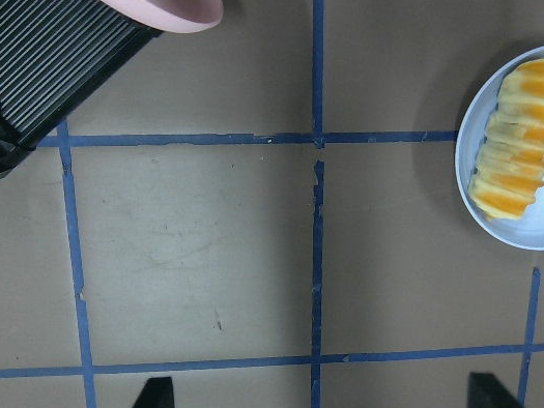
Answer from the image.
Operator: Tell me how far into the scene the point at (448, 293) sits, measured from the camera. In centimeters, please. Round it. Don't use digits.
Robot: Fifty-two centimetres
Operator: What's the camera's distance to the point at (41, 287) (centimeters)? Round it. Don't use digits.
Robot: Forty-eight centimetres
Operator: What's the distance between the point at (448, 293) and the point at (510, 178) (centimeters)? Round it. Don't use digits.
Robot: Fourteen centimetres
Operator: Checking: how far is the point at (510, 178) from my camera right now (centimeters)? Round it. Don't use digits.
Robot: Forty-four centimetres
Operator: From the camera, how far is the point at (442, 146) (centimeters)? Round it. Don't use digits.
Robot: Forty-eight centimetres
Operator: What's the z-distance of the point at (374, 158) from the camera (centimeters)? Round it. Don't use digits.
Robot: Forty-eight centimetres
